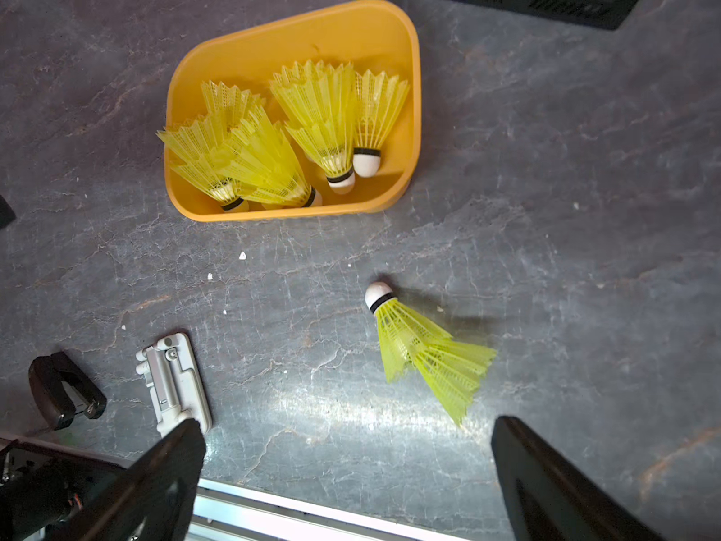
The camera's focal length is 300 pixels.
- how far is the table at pixel (x=621, y=187) from the point at (x=290, y=430) in real life
A rough figure will do. Tell me briefly.
- Estimated: 14in.
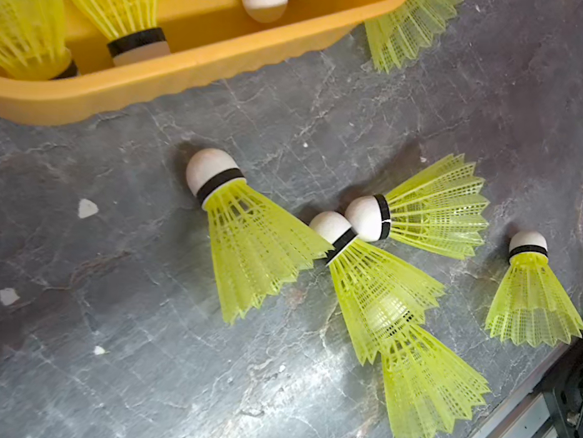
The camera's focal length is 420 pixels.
- how far is the shuttlecocks at pixel (x=258, y=253) from the point at (x=19, y=110) in real life
A rough figure will do. Tell me briefly.
- Estimated: 4in.
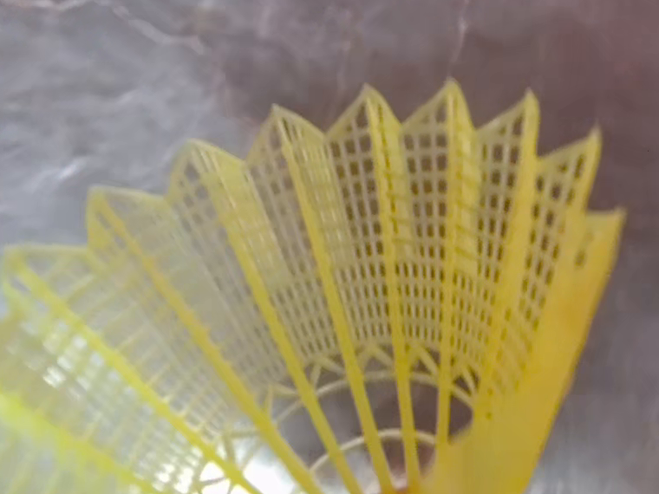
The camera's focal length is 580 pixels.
- how far is the point at (x=639, y=87) from the point at (x=320, y=130) in real life
A rough figure will do. Tell me briefly.
- Estimated: 2in.
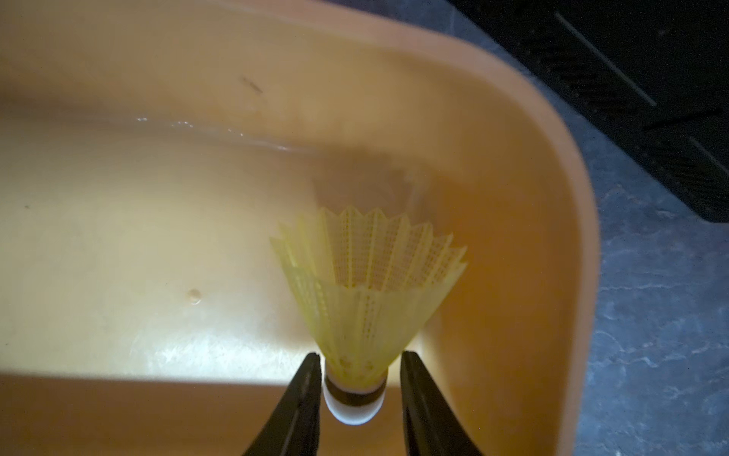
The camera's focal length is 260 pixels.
- how far is the point at (x=125, y=141) from the point at (x=478, y=371) in real life
A rough figure will do. Tell me briefly.
- Estimated: 6in.
